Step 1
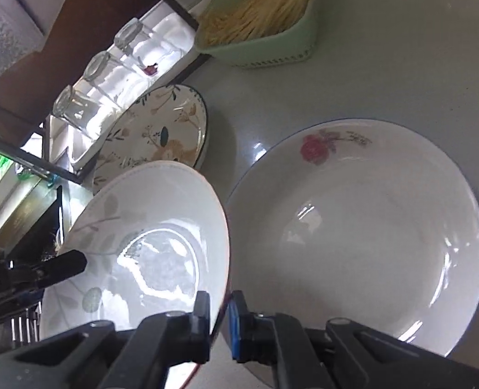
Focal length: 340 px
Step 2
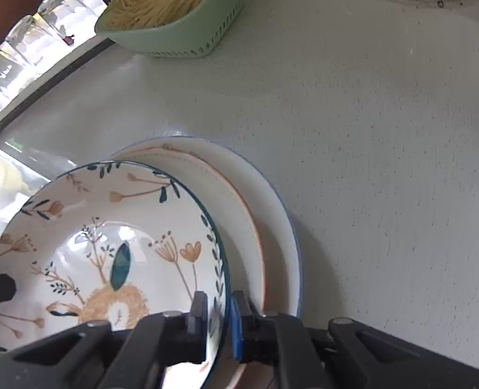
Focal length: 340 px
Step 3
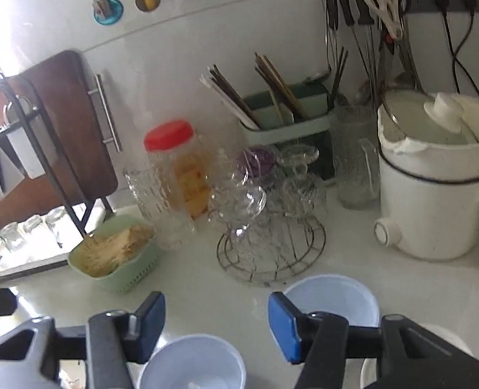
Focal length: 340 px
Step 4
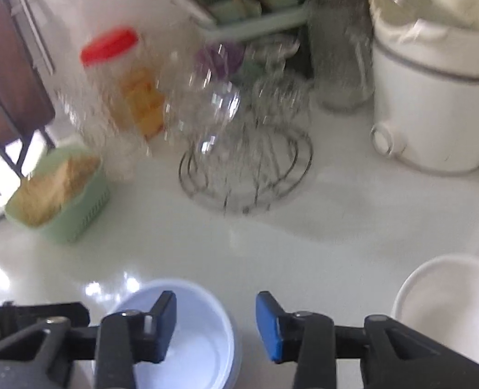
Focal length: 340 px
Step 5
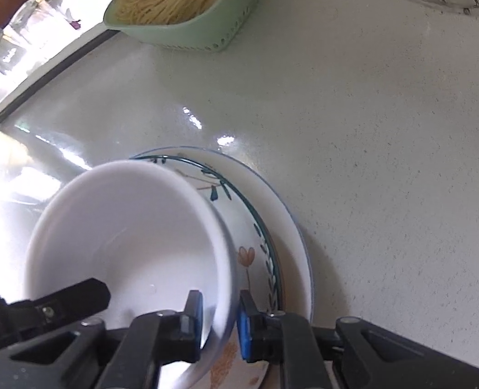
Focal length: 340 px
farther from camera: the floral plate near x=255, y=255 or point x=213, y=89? point x=213, y=89
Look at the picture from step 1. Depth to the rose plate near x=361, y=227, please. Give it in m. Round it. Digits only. 0.24
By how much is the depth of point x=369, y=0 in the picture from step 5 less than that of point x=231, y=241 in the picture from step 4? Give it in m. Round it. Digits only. 0.10
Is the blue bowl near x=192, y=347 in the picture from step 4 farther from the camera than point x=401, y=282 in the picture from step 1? Yes
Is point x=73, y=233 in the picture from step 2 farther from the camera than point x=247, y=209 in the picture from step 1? No
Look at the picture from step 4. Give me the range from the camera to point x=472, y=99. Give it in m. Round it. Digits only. 0.26
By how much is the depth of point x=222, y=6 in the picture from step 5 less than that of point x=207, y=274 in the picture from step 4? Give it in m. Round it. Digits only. 0.10
